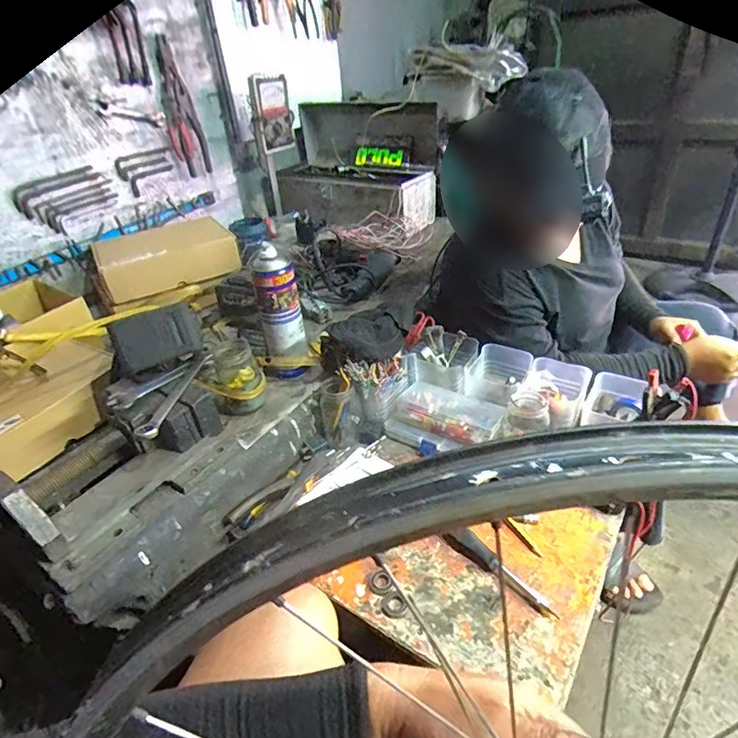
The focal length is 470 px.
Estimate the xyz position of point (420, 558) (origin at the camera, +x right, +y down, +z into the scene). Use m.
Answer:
(0.065, 0.237, 0.593)

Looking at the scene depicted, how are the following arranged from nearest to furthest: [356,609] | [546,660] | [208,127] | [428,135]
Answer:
[546,660], [356,609], [208,127], [428,135]

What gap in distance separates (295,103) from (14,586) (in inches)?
53.00

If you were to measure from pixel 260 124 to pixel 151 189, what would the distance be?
1.104ft

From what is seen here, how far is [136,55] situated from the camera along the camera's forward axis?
100.9 cm

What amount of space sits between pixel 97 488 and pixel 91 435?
16.8 centimetres

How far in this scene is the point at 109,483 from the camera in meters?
0.593

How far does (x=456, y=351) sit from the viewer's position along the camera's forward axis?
82.9 cm

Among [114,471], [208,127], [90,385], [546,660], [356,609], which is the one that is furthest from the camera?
[208,127]

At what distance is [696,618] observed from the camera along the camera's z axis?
958 millimetres

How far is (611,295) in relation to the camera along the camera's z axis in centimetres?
93.7

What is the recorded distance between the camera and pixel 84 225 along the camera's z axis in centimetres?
105.8

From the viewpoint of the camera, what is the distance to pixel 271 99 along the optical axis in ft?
3.943

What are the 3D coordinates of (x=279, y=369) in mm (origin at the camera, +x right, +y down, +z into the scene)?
(-152, 1, 804)

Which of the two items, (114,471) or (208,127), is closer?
(114,471)

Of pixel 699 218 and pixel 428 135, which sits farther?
pixel 699 218

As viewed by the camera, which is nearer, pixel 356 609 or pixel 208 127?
pixel 356 609

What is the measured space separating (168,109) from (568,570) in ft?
3.965

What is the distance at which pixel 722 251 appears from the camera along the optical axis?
2.013 meters

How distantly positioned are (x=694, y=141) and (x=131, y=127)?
7.178 feet

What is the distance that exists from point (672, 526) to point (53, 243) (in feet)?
5.009

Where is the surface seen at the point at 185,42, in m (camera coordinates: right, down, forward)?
(-0.435, -0.774, 1.126)

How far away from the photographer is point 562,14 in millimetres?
2044
